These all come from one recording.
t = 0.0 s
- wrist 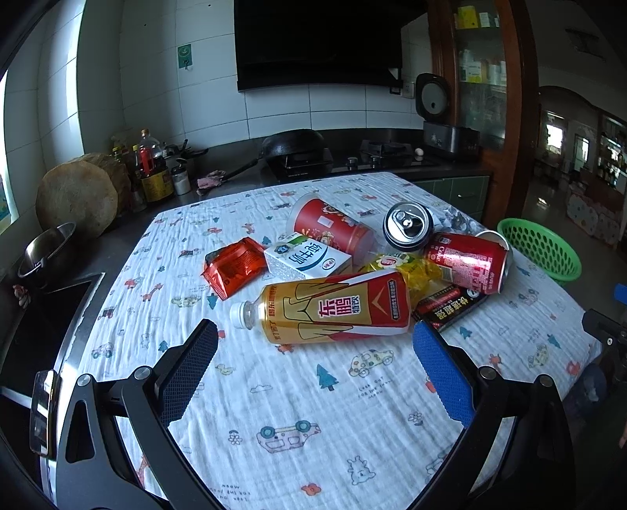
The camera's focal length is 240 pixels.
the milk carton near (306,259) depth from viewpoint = 315 millimeters
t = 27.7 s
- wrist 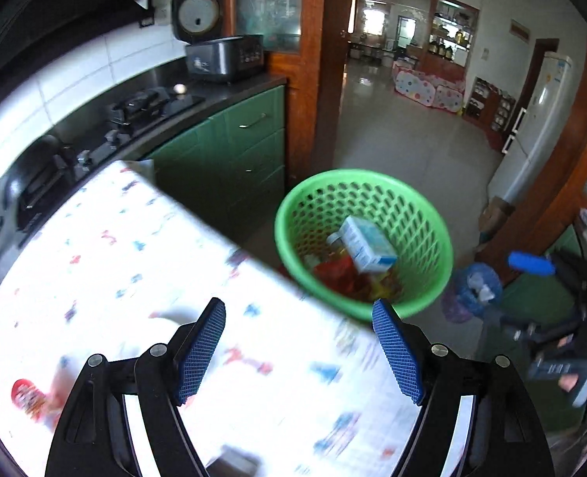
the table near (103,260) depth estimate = 274 millimeters
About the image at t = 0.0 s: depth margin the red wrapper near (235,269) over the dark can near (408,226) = 79 millimeters
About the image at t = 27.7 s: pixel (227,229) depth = 1039 millimeters
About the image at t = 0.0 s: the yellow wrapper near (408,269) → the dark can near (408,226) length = 58 millimeters
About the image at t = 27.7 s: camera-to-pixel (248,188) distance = 1035 millimeters
